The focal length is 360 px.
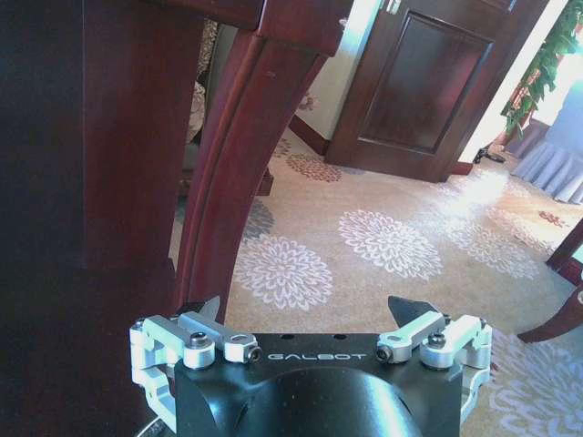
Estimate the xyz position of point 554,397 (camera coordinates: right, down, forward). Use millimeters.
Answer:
(735, 488, 978)

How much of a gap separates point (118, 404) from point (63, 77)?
53.7 centimetres

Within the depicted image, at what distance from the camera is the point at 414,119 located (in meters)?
1.941

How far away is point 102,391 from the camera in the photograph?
0.584 m

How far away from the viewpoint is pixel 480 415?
0.854 meters

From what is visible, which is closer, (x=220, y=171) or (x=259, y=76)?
(x=259, y=76)

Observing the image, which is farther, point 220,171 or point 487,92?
point 487,92

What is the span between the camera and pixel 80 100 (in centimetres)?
59.3

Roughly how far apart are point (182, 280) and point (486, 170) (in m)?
3.030

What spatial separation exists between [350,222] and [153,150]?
944 millimetres

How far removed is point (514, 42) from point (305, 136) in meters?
1.184

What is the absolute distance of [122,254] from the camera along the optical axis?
0.792 metres

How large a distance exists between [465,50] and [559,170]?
5.596 ft

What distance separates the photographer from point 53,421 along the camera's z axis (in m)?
0.528

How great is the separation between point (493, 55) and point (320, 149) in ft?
3.319

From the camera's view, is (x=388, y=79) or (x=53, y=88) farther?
(x=388, y=79)

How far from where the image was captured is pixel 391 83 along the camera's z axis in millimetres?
1791

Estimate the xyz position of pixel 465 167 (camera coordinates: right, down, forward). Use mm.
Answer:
(1283, -391, 2571)

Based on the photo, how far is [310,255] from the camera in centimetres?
119.3

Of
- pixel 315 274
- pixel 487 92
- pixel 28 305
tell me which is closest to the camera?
pixel 28 305

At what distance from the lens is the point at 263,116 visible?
323 mm

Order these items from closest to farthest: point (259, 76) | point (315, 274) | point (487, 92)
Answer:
point (259, 76)
point (315, 274)
point (487, 92)

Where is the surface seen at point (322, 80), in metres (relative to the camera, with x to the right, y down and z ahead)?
(0.199, -0.802, 2.028)
